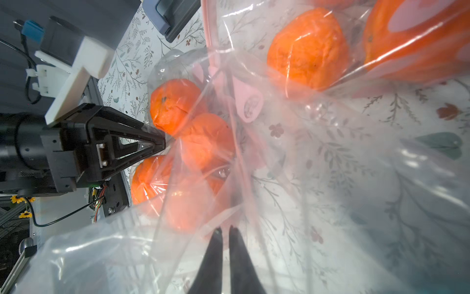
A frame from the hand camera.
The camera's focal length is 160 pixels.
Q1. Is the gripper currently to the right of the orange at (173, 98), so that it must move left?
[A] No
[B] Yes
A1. B

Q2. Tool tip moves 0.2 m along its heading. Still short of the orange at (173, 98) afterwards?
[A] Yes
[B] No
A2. B

